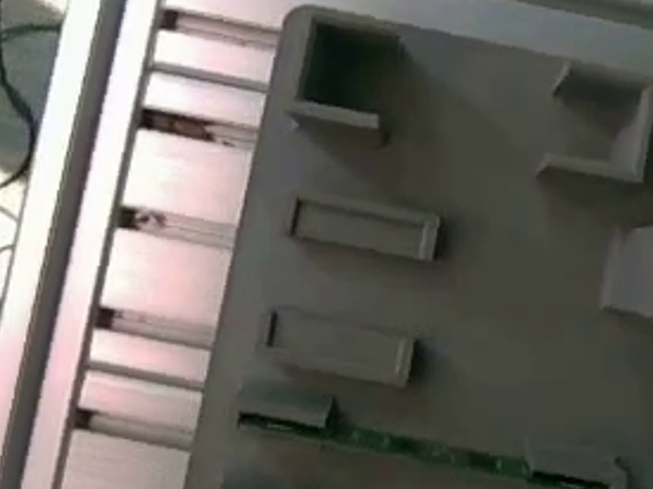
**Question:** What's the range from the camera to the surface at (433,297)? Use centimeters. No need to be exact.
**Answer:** 36 cm

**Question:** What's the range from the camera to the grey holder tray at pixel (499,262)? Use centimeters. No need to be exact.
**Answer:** 35 cm

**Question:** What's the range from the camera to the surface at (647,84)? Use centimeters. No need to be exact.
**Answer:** 31 cm

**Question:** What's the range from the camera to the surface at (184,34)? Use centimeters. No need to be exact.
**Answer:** 38 cm

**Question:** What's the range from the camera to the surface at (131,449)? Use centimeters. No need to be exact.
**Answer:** 38 cm

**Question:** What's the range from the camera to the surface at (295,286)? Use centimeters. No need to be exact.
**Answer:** 36 cm

